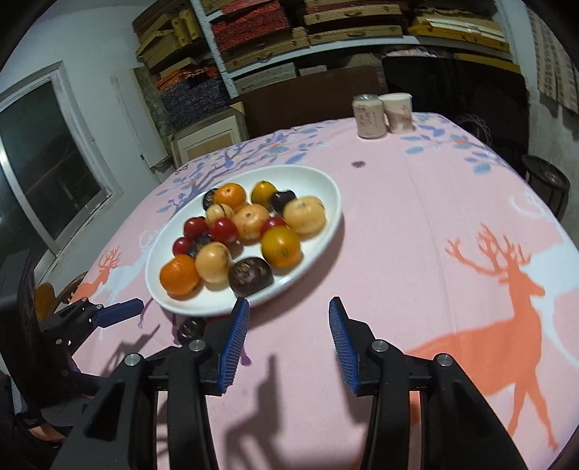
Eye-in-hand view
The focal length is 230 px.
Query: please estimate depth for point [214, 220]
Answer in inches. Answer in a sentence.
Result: From the lens, point [214, 220] is about 10.5 inches away.
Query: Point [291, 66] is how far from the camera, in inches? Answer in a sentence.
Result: From where the picture was taken, point [291, 66] is about 42.4 inches away.
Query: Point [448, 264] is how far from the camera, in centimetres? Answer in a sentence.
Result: The range from the camera to point [448, 264] is 16.8 centimetres.
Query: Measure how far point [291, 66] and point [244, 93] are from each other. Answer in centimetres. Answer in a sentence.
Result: From point [291, 66] to point [244, 93] it is 34.4 centimetres.
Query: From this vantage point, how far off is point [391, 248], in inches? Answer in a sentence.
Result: Looking through the camera, point [391, 248] is about 8.1 inches away.
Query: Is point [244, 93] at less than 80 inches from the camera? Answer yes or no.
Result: yes
